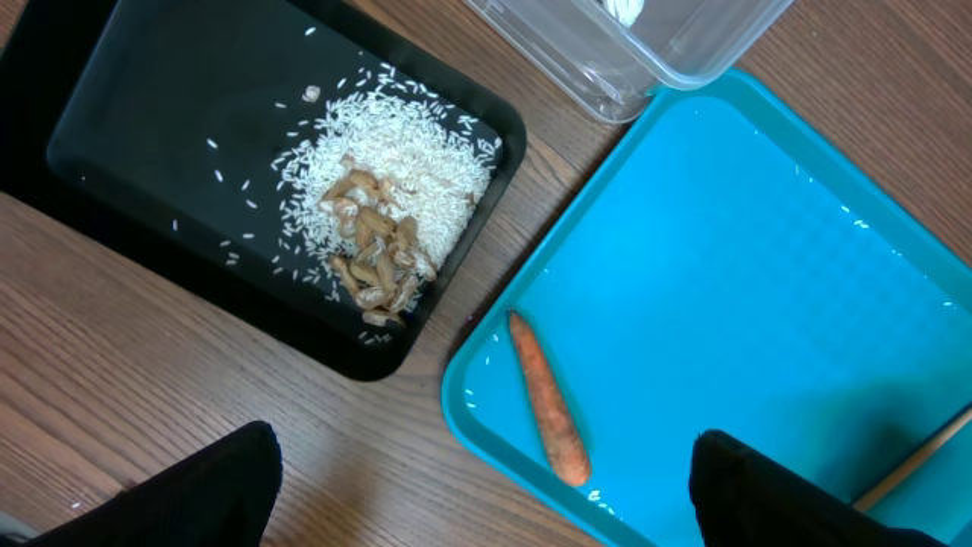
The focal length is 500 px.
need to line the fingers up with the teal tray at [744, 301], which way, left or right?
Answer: Right
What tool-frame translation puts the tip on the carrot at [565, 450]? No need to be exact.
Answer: Right by 2 inches; down by 7 inches; forward by 7 inches
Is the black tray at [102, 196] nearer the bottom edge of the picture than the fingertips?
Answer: No
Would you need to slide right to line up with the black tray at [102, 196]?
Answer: No
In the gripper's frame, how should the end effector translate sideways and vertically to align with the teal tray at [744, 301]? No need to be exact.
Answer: Right by 7 inches; down by 4 inches
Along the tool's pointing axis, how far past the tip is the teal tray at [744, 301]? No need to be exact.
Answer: 9 inches
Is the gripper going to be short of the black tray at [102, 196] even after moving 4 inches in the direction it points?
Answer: Yes
